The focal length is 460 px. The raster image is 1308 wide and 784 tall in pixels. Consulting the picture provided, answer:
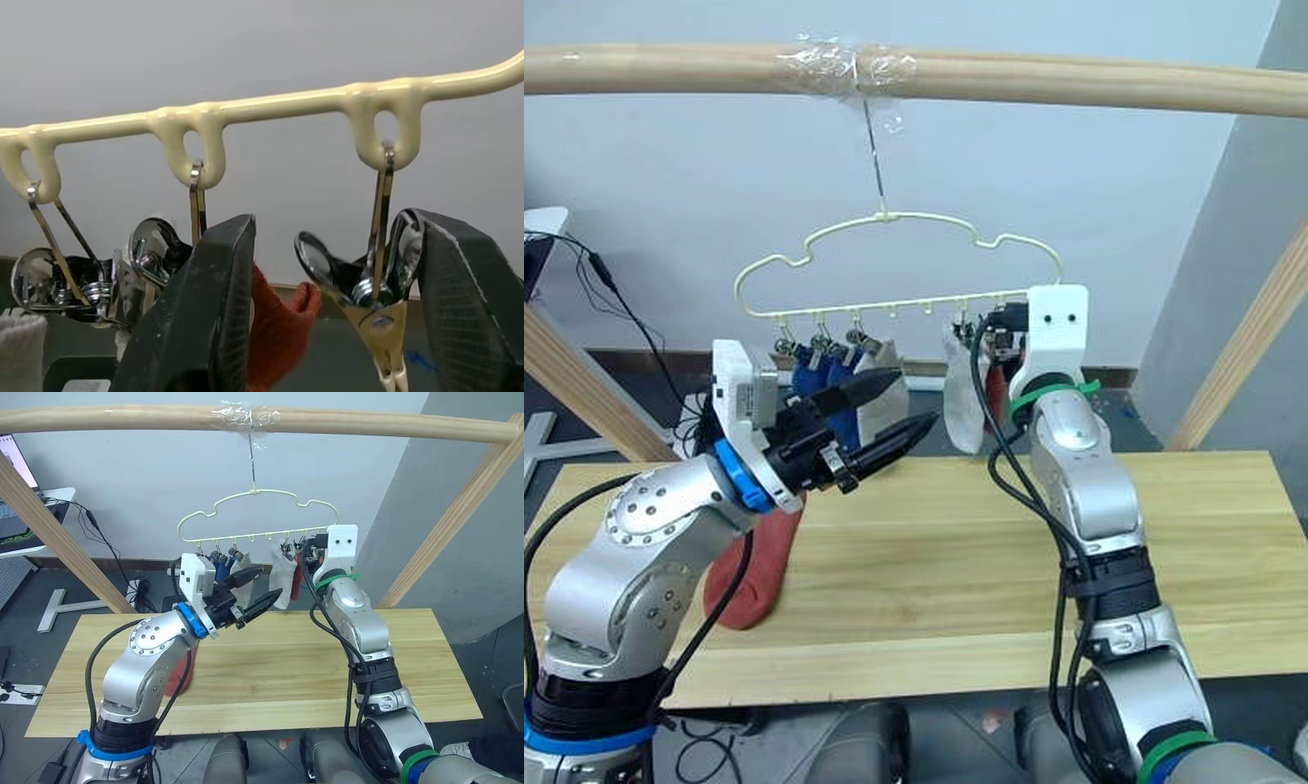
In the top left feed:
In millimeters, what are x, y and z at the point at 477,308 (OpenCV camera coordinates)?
(32, 17, 67)

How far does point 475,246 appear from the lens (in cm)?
7.5

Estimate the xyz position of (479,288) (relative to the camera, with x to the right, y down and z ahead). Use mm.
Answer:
(33, 14, 68)

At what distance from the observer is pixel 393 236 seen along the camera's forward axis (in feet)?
0.342

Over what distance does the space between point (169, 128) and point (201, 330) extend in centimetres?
7.3

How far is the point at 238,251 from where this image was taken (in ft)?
0.269

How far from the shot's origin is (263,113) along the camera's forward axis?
12.3cm

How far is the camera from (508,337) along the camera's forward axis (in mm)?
60

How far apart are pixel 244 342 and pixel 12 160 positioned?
107 mm

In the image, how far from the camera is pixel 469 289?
70 millimetres

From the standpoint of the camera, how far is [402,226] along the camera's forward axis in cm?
10.0

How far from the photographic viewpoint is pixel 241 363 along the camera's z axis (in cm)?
7.6

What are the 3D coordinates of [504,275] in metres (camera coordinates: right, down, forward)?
(0.038, 0.012, 0.069)

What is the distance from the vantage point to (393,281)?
107mm
